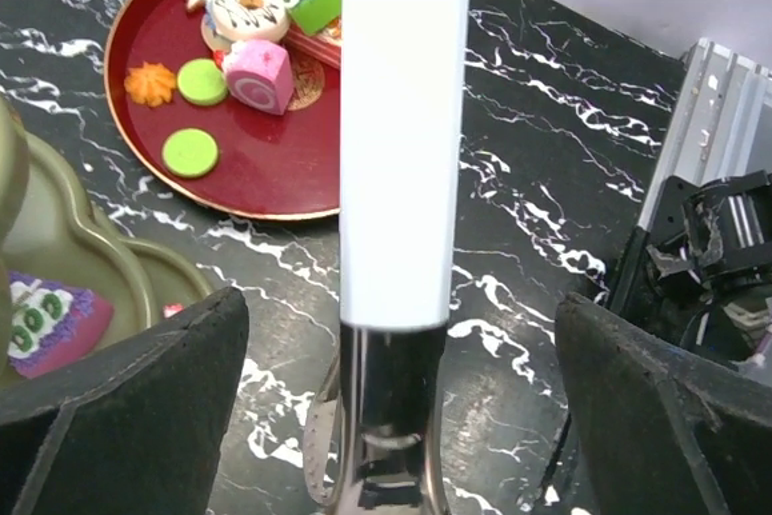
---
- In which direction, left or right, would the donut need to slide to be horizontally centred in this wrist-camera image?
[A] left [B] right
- [B]
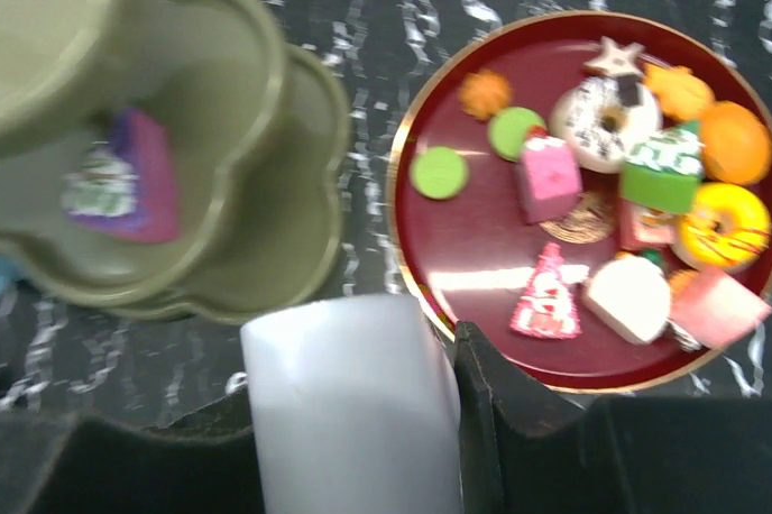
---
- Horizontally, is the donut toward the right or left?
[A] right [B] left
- [A]
